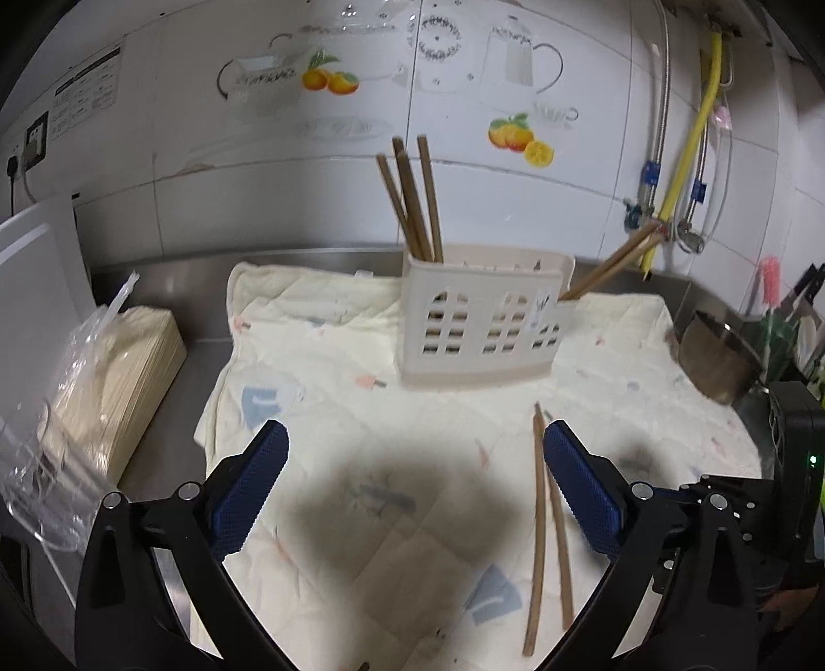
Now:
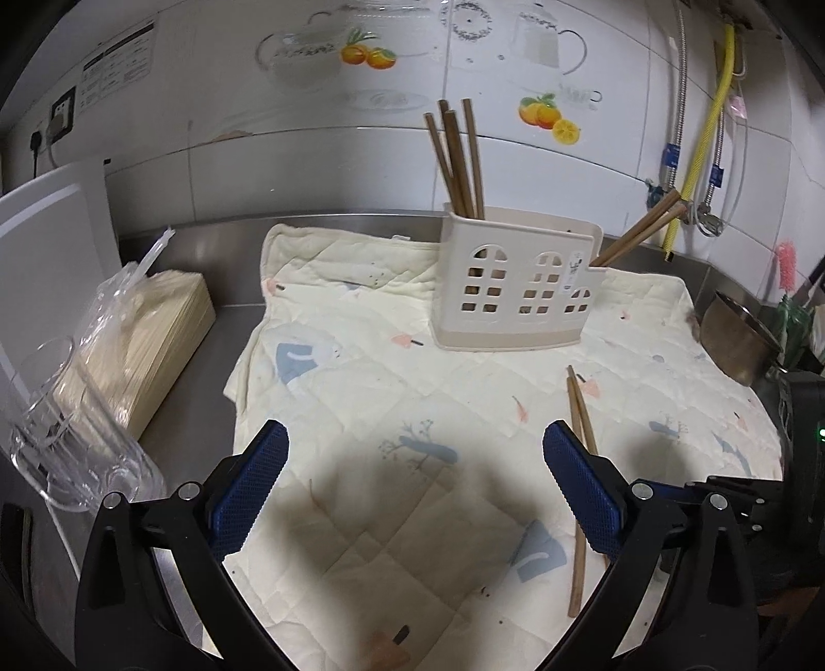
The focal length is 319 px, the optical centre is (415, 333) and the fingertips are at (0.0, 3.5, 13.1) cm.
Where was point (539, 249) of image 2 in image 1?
[502, 290]
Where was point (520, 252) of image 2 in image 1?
[482, 293]
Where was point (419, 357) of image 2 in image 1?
[382, 400]
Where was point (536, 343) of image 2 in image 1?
[503, 379]
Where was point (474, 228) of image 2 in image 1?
[432, 273]
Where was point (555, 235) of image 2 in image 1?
[520, 274]
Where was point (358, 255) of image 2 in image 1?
[321, 293]
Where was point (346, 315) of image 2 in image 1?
[310, 354]
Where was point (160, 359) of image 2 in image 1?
[133, 402]
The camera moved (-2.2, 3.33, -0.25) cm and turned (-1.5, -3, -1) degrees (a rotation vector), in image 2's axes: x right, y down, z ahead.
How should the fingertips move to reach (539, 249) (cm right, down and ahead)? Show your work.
Match in image 1: (502, 290)
Lens distortion: too large to triangulate
Depth: about 27.5 cm
Right of the camera: about 11.6 cm
Down from the camera: about -7.9 cm
Offset = (right, down, depth) - fingertips = (11.6, -7.9, 27.5) - (0.0, 3.5, 13.1) = (11.6, -11.4, 14.4) cm
Is that point where the fingertips would close? no
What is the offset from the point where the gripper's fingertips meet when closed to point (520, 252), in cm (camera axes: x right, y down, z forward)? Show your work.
Match in image 1: (482, 293)
Lens distortion: too large to triangulate
Depth: about 27.5 cm
Right of the camera: about 9.7 cm
Down from the camera: about -7.5 cm
Offset = (right, down, depth) - fingertips = (9.7, -7.5, 27.5) - (0.0, 3.5, 13.1) = (9.7, -11.0, 14.4) cm
Is that point where the fingertips would close? no
